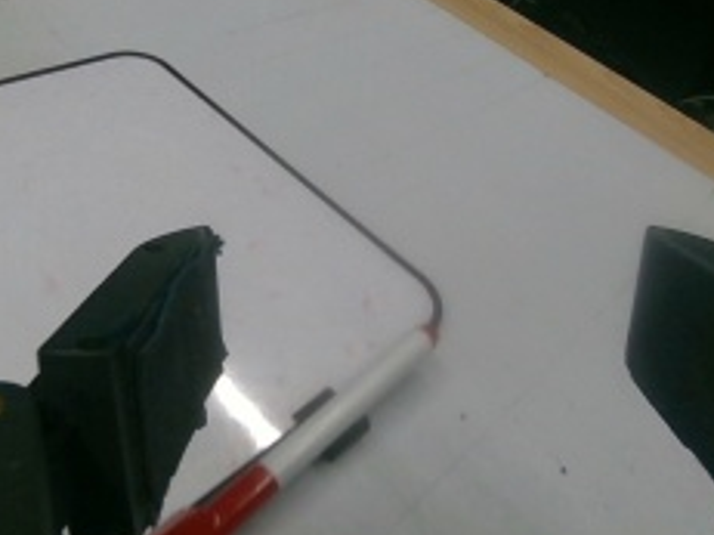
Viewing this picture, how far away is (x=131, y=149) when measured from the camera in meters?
0.27

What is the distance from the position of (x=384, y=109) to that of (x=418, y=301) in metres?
0.13

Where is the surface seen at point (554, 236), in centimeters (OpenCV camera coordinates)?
(9.0, -1.4, 30.2)

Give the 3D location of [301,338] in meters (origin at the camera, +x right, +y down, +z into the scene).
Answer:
(-0.018, 0.024, 0.227)

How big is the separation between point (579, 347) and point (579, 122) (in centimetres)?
16.9

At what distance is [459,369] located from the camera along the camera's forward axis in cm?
23.8

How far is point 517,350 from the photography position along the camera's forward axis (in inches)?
9.85

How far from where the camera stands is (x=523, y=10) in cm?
183.0

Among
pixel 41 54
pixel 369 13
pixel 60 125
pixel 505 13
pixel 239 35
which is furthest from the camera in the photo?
pixel 505 13

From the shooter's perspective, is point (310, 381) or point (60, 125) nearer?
point (310, 381)

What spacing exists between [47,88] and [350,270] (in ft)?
0.52

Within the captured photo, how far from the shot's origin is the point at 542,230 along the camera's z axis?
0.30 meters

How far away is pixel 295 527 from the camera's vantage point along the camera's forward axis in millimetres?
188

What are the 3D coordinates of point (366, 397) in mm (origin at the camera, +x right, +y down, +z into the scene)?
(3, 41, 212)

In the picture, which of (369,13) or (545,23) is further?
(545,23)

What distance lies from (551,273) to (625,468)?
0.291 feet

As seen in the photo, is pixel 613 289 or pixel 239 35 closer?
pixel 613 289

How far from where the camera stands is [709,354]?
3.22 inches

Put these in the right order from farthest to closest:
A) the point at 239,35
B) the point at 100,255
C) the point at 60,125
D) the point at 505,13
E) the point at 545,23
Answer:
the point at 545,23, the point at 505,13, the point at 239,35, the point at 60,125, the point at 100,255

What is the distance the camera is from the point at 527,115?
37.0 centimetres

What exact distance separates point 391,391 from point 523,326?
2.64 inches

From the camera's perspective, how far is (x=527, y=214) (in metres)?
0.31

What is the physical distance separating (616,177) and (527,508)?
0.20 m
